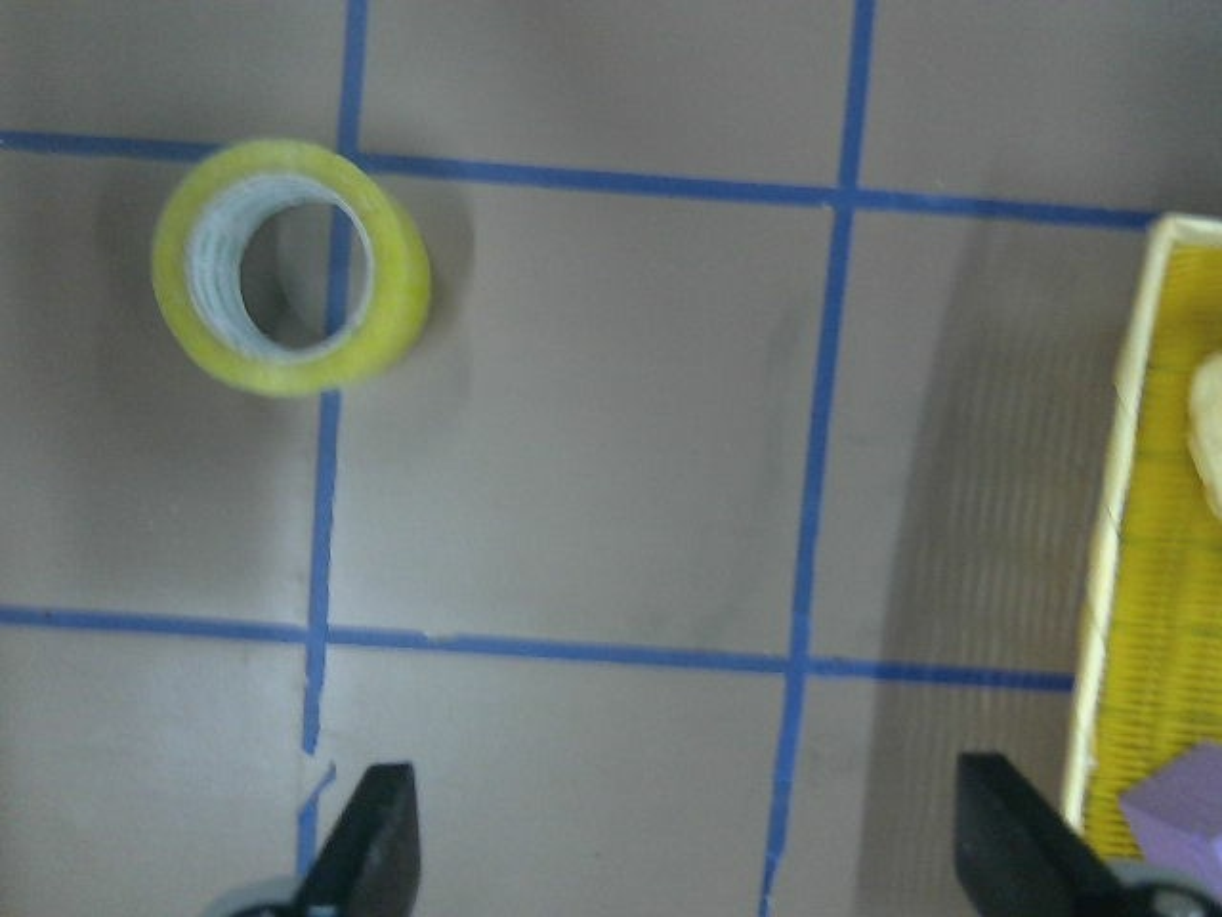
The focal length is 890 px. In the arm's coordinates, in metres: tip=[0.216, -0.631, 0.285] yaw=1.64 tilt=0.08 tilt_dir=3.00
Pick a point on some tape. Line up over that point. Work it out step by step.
Tape: at (256, 180)
Spot straight below the gripper: (635, 560)
Gap right in the image ≈ -0.160 m
Gap up in the image ≈ 0.176 m
Image right, in the arm's axes = (cos(yaw), sin(yaw)) = (cos(1.64), sin(1.64)) = (-0.069, 0.998)
Image up, in the arm's axes = (-sin(yaw), cos(yaw)) = (-0.998, -0.069)
Move = gap right × image right + gap up × image up = -0.160 × (-0.069, 0.998) + 0.176 × (-0.998, -0.069) = (-0.165, -0.172) m
Target = tip + move = (0.216, -0.631) + (-0.165, -0.172) = (0.051, -0.803) m
Distance to move = √((-0.165)² + (-0.172)²) = 0.238 m
Lined up already (within 0.02 m)? 0.238 ≥ 0.02, so no
